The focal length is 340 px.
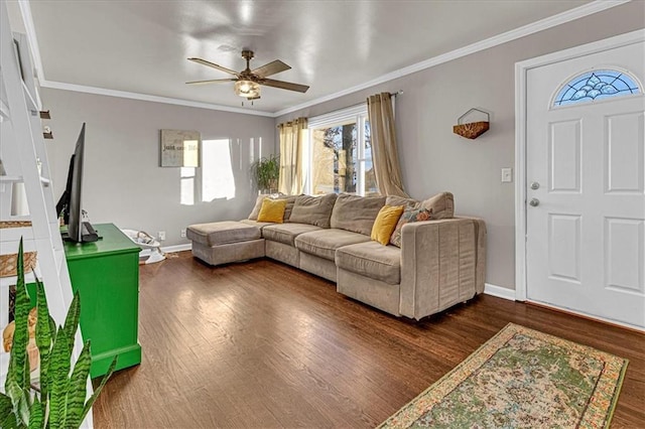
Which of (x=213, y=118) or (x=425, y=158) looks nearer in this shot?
(x=425, y=158)

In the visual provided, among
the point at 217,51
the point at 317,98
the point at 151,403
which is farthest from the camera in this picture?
the point at 317,98

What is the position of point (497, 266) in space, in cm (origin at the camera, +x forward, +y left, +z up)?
(321, -165, -49)

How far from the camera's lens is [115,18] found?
2.70 m

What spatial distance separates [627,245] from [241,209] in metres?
5.14

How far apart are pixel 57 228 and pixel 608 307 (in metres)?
3.61

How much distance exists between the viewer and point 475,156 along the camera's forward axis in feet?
10.9

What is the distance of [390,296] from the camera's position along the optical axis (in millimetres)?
2697

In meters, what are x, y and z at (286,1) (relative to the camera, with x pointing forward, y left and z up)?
(2.45, 0.26, 1.54)

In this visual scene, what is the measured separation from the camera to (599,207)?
2.60 metres

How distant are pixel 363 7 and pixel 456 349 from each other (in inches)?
98.7

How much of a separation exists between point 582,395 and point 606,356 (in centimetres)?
56

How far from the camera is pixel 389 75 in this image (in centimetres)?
405

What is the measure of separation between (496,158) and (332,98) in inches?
105

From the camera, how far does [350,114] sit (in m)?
4.74

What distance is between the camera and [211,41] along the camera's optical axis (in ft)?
10.1

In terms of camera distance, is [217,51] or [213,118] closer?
[217,51]

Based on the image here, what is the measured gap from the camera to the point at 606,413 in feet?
5.17

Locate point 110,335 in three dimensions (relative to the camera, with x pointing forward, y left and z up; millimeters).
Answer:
(1946, 1215, -696)

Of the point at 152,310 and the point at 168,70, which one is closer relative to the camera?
the point at 152,310

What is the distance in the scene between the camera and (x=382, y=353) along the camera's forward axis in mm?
2150

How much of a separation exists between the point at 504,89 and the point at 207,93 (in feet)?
12.5

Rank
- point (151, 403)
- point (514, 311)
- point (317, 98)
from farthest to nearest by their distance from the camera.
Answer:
point (317, 98), point (514, 311), point (151, 403)
